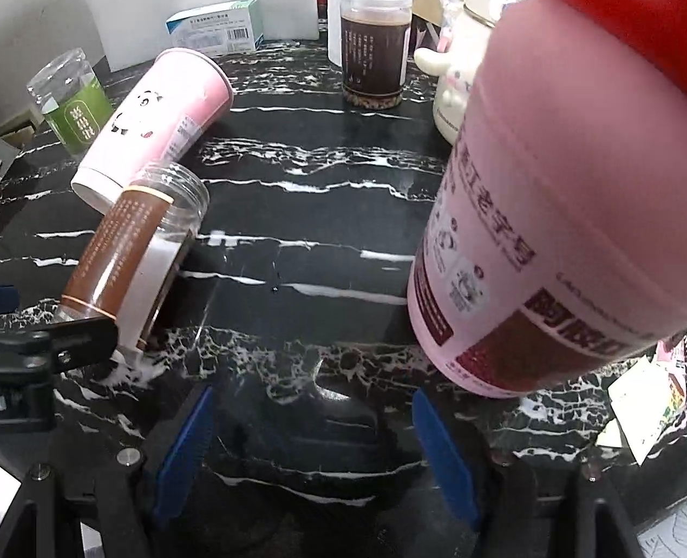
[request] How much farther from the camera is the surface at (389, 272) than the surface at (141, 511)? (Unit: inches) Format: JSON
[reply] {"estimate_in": 6.1}
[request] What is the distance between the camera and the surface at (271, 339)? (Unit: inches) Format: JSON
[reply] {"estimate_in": 7.3}
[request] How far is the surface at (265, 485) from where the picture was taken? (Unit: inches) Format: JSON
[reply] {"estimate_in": 5.8}
